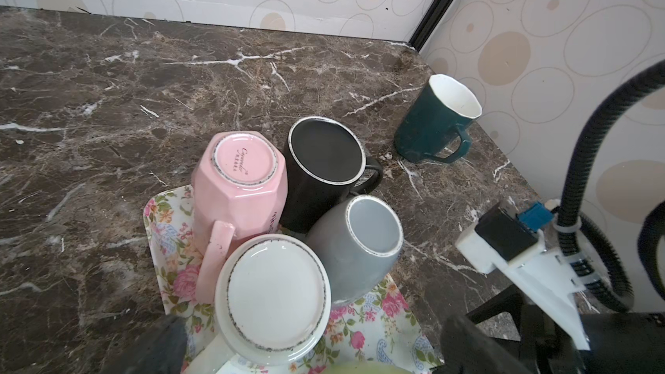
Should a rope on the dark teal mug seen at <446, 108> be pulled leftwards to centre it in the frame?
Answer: yes
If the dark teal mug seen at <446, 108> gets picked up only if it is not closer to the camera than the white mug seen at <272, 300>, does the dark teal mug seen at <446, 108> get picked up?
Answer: yes
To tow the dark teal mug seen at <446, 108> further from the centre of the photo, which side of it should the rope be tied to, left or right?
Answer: right
